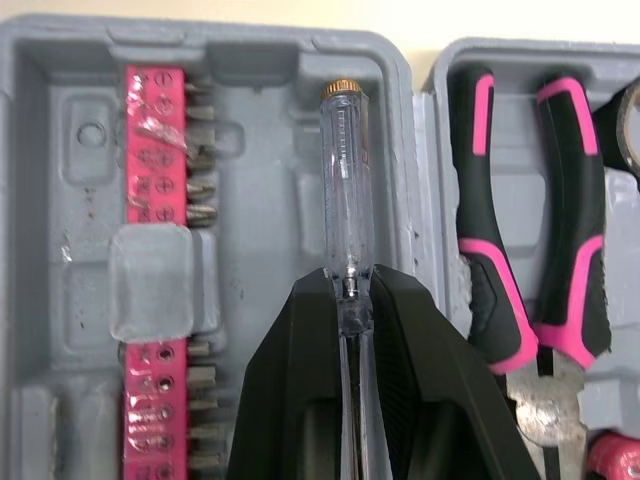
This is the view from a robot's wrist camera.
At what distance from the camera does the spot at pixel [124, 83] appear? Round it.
11 centimetres.

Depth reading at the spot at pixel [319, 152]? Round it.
12 centimetres.

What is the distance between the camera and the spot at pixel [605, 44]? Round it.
13 centimetres.

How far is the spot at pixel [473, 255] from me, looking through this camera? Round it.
12 centimetres.

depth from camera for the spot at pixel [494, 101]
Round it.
14 centimetres.

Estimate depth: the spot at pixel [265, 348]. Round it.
7 centimetres.

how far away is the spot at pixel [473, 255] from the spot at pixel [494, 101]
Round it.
6 centimetres.

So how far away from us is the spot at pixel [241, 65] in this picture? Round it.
12 centimetres.

